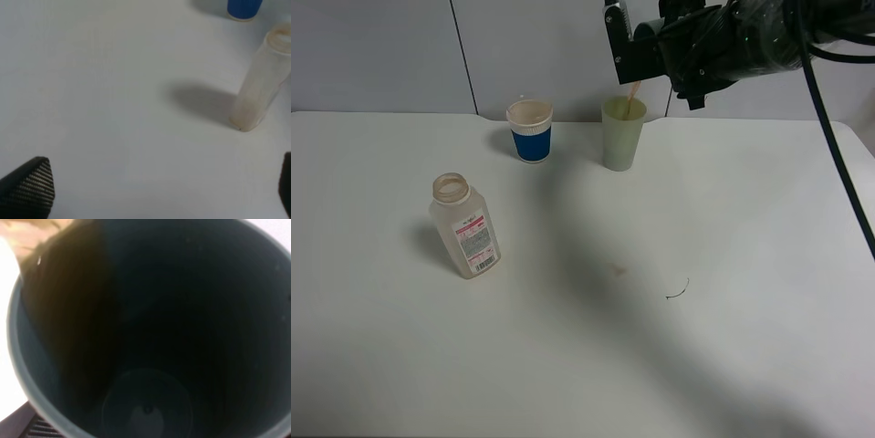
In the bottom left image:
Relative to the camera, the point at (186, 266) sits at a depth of 112 millimeters.
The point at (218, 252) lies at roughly 100 millimeters from the camera.
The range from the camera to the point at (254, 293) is 101 millimeters.
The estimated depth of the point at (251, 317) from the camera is 106 millimeters.
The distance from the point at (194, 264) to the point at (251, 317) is 30 millimeters.
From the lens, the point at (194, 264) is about 110 millimeters away.
